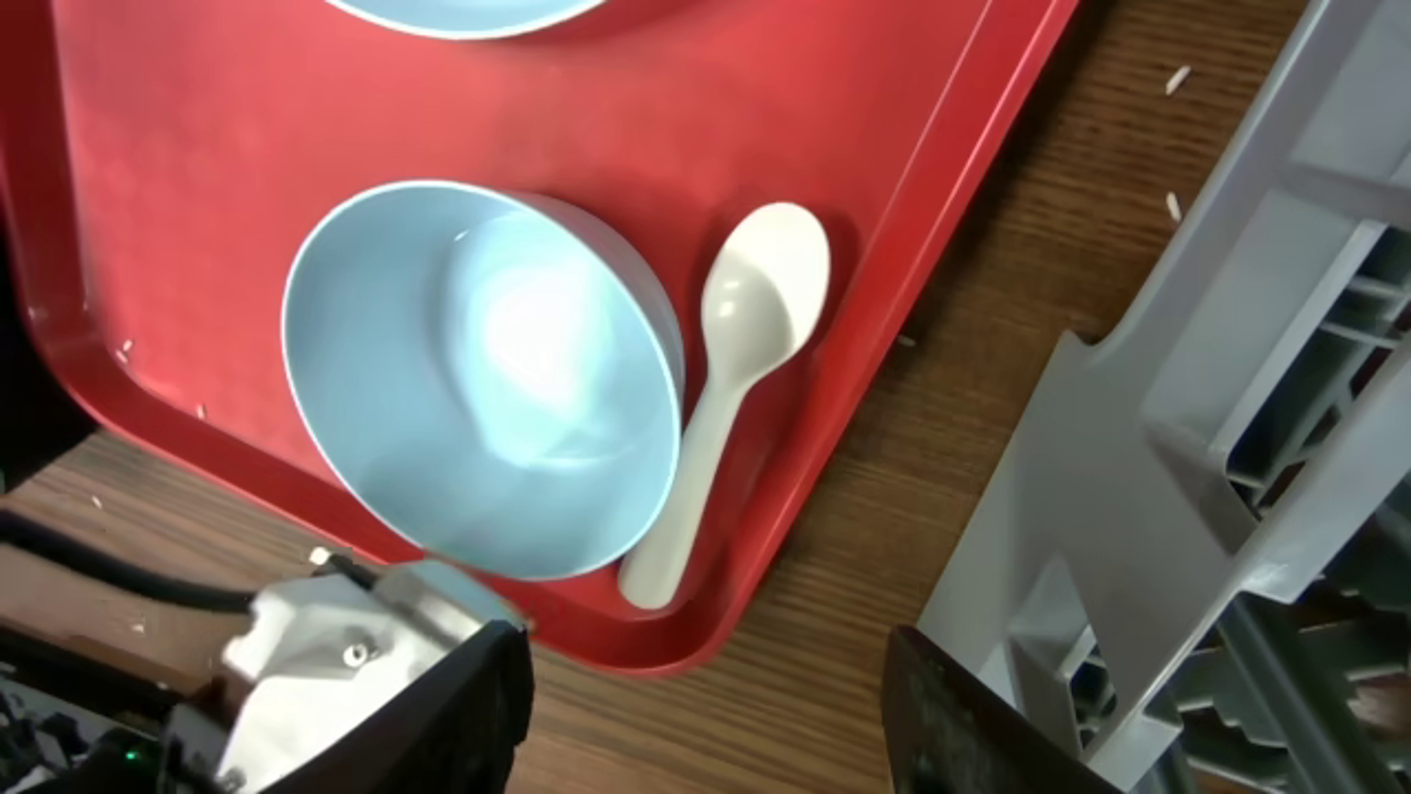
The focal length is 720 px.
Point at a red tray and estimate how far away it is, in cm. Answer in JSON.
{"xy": [203, 117], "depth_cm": 23.1}
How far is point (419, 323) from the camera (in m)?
0.23
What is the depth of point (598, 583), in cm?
27.4
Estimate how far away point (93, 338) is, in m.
0.28
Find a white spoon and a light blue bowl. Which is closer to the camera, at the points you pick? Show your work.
White spoon: at (766, 283), depth ≈ 19.6 cm
Light blue bowl: at (488, 360), depth ≈ 23.8 cm
Depths: 19.6 < 23.8
Closer: white spoon
